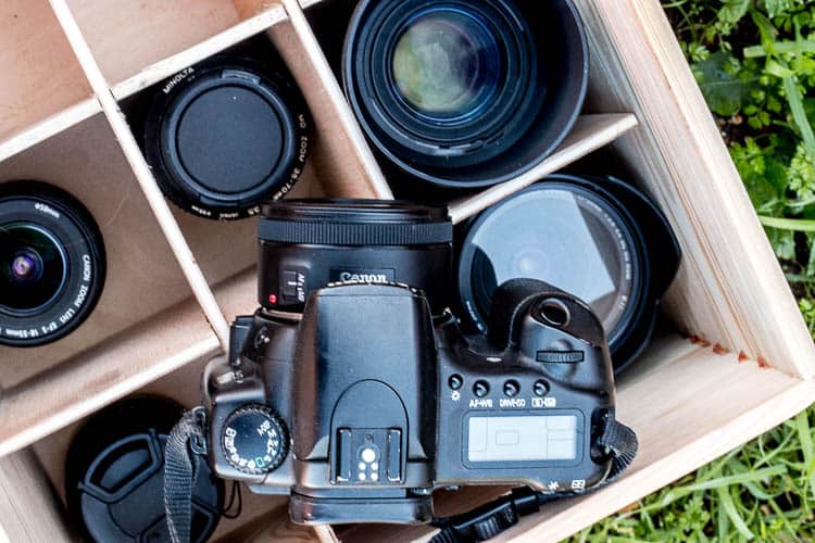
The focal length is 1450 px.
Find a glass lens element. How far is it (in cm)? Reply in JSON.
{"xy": [556, 252], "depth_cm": 63.6}
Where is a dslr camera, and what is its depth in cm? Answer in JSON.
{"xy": [399, 374], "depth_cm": 50.2}
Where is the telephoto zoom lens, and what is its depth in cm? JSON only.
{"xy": [575, 255], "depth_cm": 63.6}
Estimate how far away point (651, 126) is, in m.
0.600
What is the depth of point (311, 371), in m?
0.501
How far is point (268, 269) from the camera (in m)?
0.540
